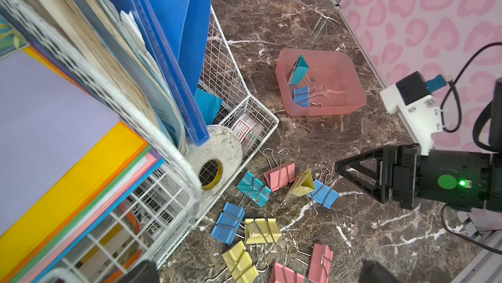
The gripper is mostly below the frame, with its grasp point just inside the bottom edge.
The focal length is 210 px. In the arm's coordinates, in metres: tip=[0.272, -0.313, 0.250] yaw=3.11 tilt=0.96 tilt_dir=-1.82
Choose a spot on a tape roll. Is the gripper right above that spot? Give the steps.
Tape roll: pixel (226, 154)
Spot straight below the gripper: (209, 266)
Offset right in the image: about 0.005 m
Offset up in the image: about 0.128 m
Image right, in the arm's axes = (cos(yaw), sin(yaw)) = (cos(3.11), sin(3.11)) = (-1.000, 0.032)
Image up, in the arm's axes = (-sin(yaw), cos(yaw)) = (-0.032, -1.000)
Move = offset right * image right + offset up * image up = 0.005 * (-1.000, 0.032) + 0.128 * (-0.032, -1.000) = (-0.009, -0.128) m
Target = tip + move = (0.272, -0.313) + (-0.009, -0.128) = (0.263, -0.441) m
Distance to move = sqrt((-0.009)^2 + (-0.128)^2) = 0.128 m
Lined up (within 0.02 m)? 0.128 >= 0.02, so no
